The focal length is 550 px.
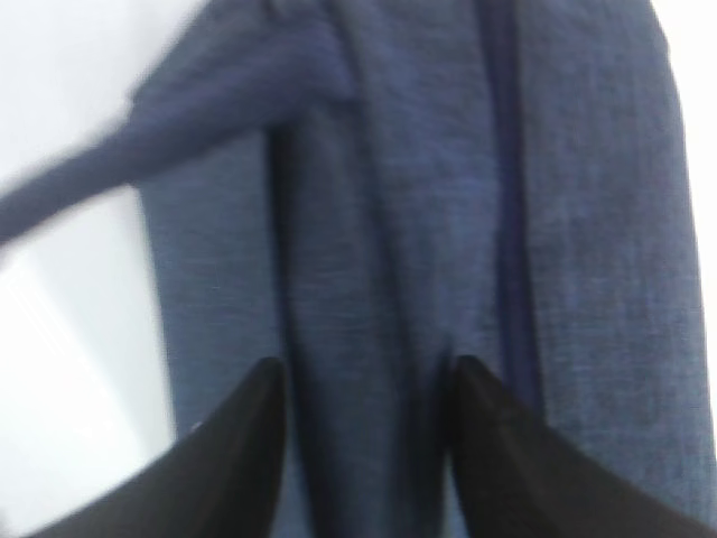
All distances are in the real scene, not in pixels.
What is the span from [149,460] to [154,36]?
196mm

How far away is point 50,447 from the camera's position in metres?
0.238

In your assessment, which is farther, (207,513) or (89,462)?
(89,462)

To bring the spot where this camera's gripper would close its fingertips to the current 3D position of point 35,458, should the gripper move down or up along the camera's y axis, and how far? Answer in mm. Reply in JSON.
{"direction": "down", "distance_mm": 53}

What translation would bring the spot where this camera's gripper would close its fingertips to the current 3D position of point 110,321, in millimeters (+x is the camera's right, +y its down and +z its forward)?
(-114, -4, 129)

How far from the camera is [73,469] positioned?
0.242 meters

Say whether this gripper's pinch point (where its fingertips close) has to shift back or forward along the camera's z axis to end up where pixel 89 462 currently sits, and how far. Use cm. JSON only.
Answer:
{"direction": "forward", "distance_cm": 12.5}

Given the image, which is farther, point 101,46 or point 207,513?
point 101,46

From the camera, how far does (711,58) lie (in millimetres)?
377

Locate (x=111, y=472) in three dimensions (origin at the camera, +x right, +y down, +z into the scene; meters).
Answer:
(-0.110, 0.099, 0.248)

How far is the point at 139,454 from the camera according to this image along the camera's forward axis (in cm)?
25.3

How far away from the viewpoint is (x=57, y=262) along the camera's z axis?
0.240 metres

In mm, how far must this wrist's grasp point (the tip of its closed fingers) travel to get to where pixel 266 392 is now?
30

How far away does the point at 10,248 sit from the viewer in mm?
231

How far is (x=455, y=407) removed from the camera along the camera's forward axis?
0.110m

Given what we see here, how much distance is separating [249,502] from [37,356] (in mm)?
191

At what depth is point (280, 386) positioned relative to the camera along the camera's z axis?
107 mm

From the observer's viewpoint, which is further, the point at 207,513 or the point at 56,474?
the point at 56,474

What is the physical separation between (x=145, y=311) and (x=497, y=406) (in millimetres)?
202

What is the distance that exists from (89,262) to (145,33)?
108 mm

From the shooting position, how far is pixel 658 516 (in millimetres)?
66

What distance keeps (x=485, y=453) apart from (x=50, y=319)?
0.694 ft

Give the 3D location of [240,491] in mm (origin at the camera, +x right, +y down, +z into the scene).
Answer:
(-17, 35, 80)

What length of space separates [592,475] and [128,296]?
8.79 inches

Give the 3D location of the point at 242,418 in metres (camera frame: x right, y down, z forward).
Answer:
(-0.019, 0.027, 0.091)
